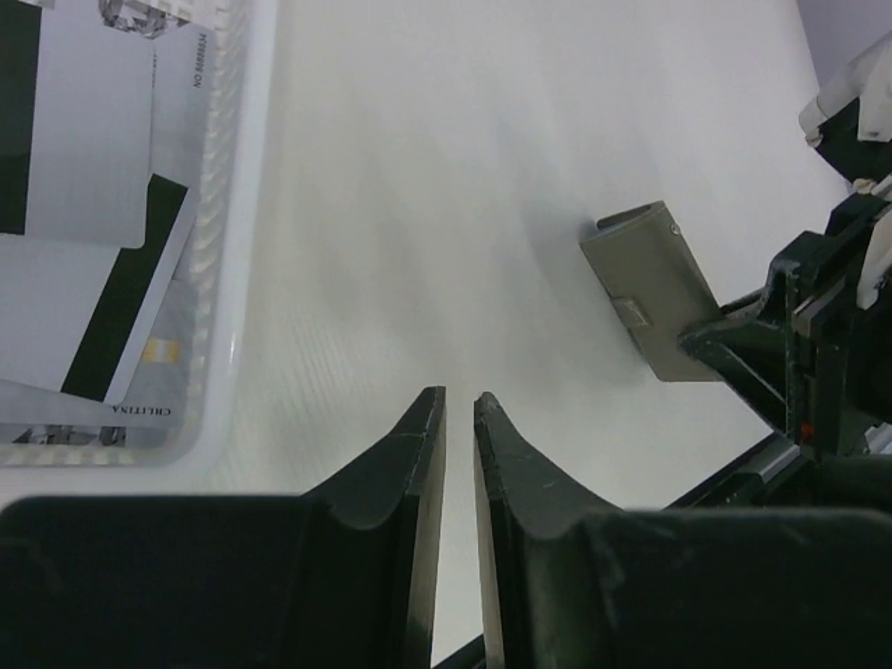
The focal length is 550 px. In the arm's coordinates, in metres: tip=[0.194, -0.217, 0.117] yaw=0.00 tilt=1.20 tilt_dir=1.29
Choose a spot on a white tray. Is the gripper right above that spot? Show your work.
White tray: at (240, 280)
Where the gripper would land: (321, 427)
Gap right in the image ≈ -0.041 m
Gap up in the image ≈ 0.054 m
Image right, in the arm's axes = (cos(yaw), sin(yaw)) = (cos(0.00), sin(0.00)) = (1.000, 0.000)
Image up, in the arm's axes = (-sin(yaw), cos(yaw)) = (0.000, 1.000)
Move = gap right × image right + gap up × image up = -0.041 × (1.000, 0.000) + 0.054 × (0.000, 1.000) = (-0.041, 0.054) m
New position = tip + move = (0.194, -0.217) + (-0.041, 0.054) = (0.153, -0.163) m
Length of the move = √((-0.041)² + 0.054²) = 0.068 m
Lined up (within 0.02 m)? 0.068 ≥ 0.02, so no
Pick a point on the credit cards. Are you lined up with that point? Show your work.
Credit cards: at (98, 208)
Where the gripper would land: (321, 427)
Gap right in the image ≈ -0.091 m
Gap up in the image ≈ 0.073 m
Image right, in the arm's axes = (cos(yaw), sin(yaw)) = (cos(0.00), sin(0.00)) = (1.000, 0.000)
Image up, in the arm's axes = (-sin(yaw), cos(yaw)) = (0.000, 1.000)
Move = gap right × image right + gap up × image up = -0.091 × (1.000, 0.000) + 0.073 × (0.000, 1.000) = (-0.091, 0.073) m
New position = tip + move = (0.194, -0.217) + (-0.091, 0.073) = (0.103, -0.144) m
Length of the move = √((-0.091)² + 0.073²) = 0.117 m
Lined up (within 0.02 m)? 0.117 ≥ 0.02, so no
